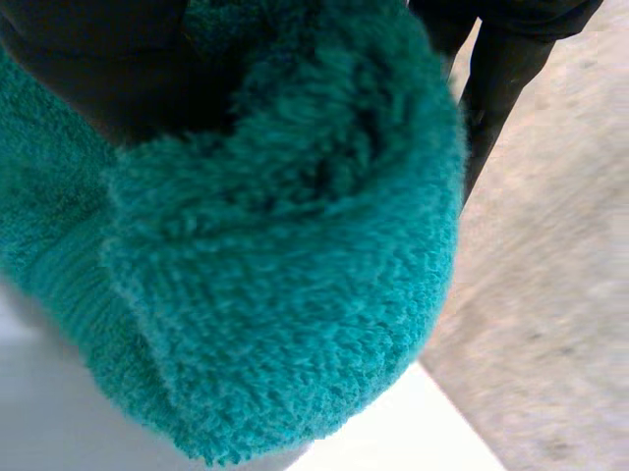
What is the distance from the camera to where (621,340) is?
48.4 centimetres

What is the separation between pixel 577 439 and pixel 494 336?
0.490 ft

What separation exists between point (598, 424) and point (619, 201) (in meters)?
0.29

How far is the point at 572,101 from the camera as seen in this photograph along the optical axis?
1.867 feet

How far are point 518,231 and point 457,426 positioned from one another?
28.6 cm

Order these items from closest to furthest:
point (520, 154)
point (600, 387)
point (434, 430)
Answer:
point (434, 430), point (600, 387), point (520, 154)

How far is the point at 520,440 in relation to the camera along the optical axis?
0.51m

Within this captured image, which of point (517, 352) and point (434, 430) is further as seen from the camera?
point (517, 352)

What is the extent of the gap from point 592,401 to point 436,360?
0.19m

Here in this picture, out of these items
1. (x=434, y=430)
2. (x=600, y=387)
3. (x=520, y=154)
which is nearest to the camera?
(x=434, y=430)

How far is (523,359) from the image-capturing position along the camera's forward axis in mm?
526

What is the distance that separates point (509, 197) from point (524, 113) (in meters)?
0.14

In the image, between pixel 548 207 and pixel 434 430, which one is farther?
pixel 548 207

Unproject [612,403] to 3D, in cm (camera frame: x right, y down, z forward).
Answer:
(37.3, 21.2, 47.4)

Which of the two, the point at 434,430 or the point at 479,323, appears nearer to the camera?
the point at 434,430

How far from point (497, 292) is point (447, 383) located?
151 mm

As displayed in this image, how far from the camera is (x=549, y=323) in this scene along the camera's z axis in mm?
521

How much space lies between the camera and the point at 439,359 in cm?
57.4

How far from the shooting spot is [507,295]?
55.2 centimetres

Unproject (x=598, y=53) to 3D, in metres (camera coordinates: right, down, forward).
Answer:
(0.425, -0.265, 0.568)

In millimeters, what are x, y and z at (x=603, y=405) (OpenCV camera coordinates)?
(364, 216, 478)

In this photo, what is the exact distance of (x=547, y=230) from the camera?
0.55 meters

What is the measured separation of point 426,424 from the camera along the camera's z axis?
393 millimetres
